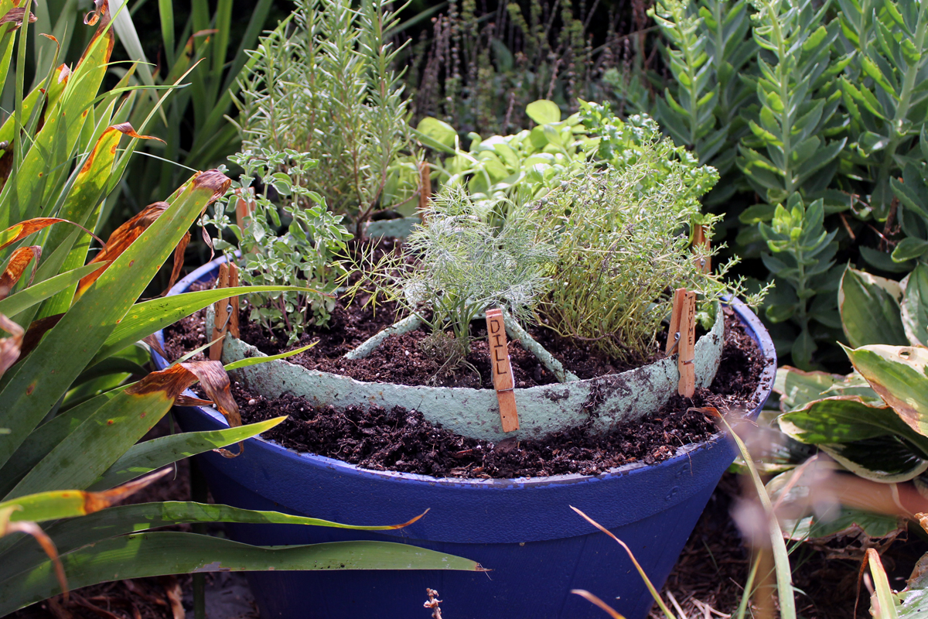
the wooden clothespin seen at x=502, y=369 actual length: 0.08 m
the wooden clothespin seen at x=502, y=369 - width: 0.01 m
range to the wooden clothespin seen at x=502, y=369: 0.58 m
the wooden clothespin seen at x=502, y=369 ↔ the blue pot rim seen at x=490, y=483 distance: 0.07 m
